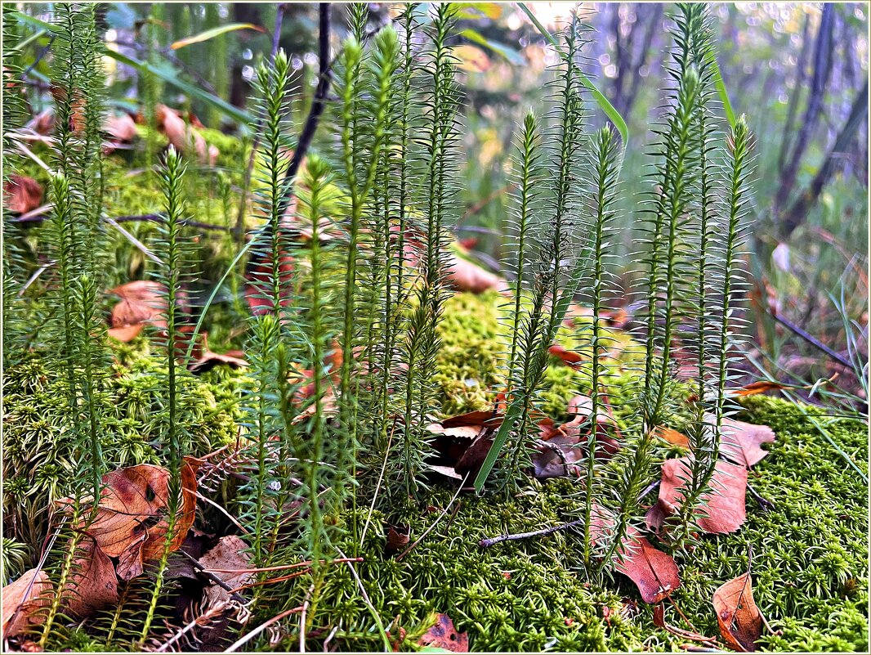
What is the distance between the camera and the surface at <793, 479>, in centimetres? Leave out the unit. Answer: 29.9
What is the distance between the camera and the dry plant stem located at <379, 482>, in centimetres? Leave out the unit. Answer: 25.4
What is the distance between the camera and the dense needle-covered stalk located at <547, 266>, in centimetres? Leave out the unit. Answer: 25.7
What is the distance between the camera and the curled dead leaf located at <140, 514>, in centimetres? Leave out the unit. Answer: 25.1
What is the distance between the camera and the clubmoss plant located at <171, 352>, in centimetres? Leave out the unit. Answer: 22.1
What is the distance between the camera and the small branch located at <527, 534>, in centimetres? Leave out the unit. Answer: 25.7
